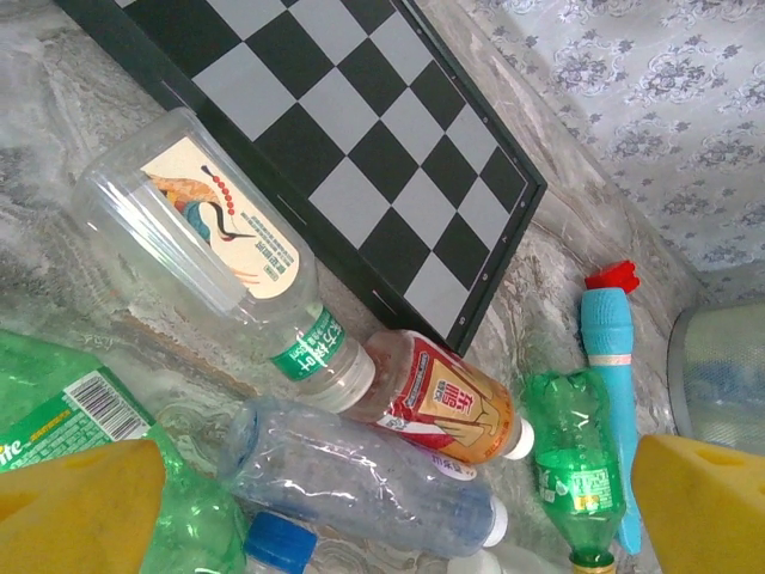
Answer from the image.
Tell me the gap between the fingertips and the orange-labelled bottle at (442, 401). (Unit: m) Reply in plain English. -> 0.173 metres away.
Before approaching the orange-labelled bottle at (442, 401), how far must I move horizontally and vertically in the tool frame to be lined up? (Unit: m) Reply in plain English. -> Move 0.027 metres right and 0.098 metres down.
